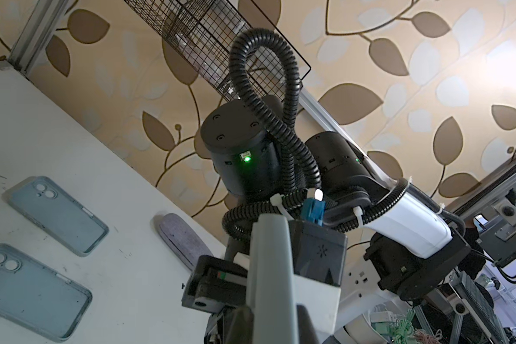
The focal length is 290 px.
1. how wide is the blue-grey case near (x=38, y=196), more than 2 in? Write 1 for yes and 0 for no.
1
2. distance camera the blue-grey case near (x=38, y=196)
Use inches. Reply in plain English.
The camera is 19.4 in from the blue-grey case near (x=38, y=196).
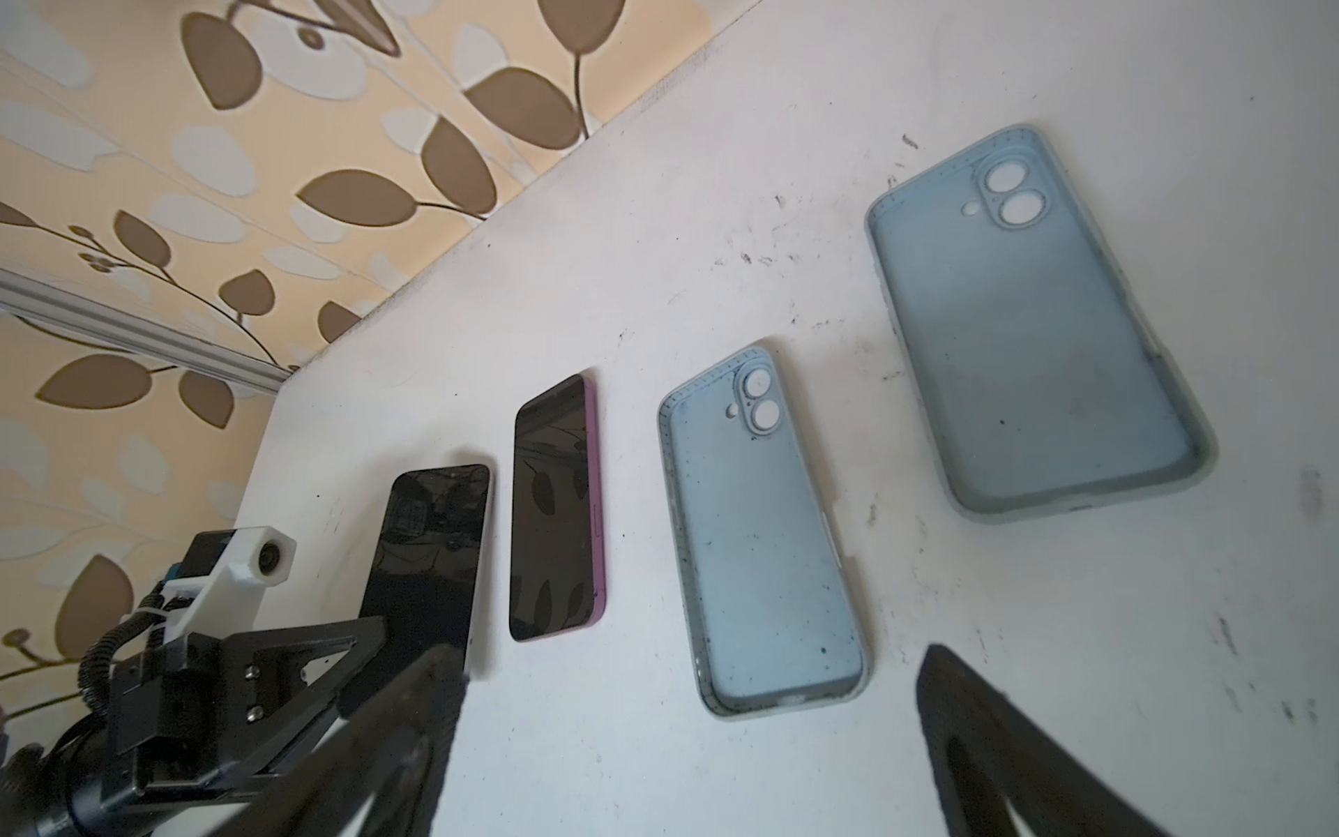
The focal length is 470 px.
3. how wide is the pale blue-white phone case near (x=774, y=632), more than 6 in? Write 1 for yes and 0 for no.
0
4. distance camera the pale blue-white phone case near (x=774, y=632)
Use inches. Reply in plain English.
The camera is 7.8 in from the pale blue-white phone case near (x=774, y=632).
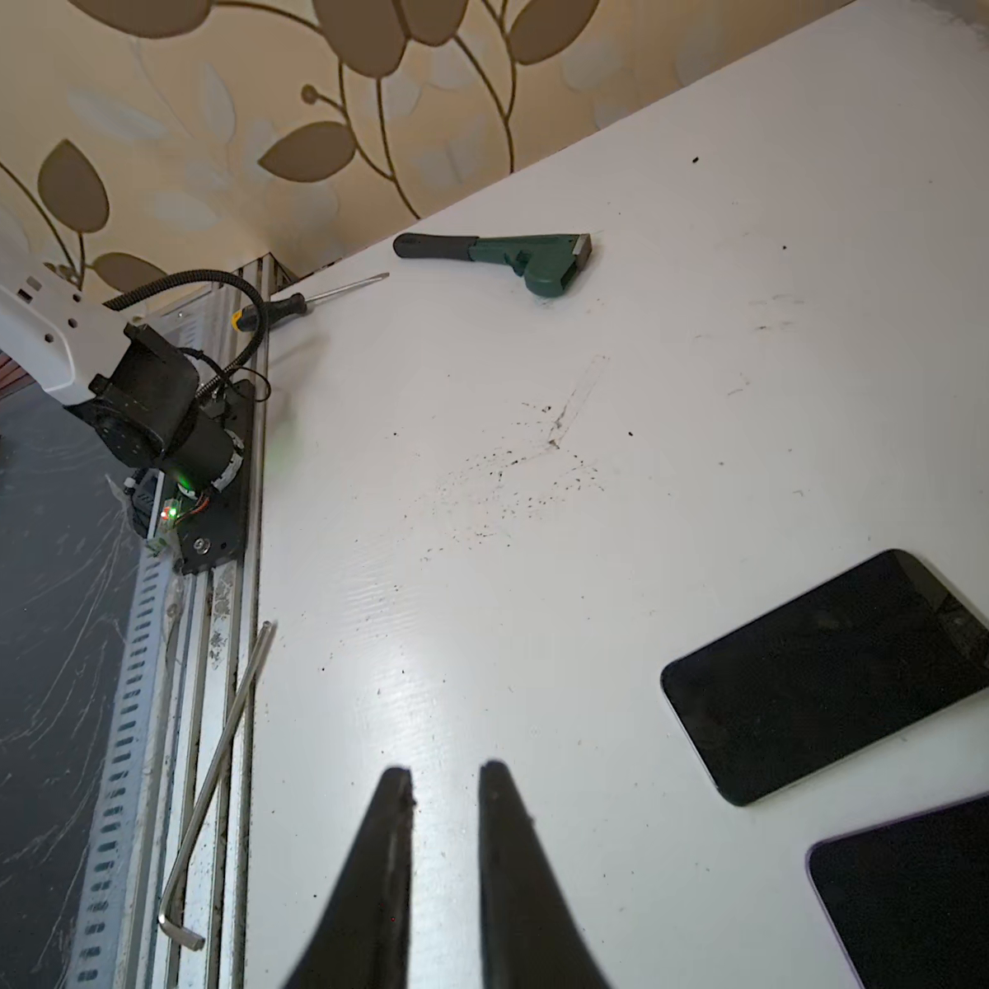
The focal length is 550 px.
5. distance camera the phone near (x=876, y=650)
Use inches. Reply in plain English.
The camera is 11.0 in from the phone near (x=876, y=650).
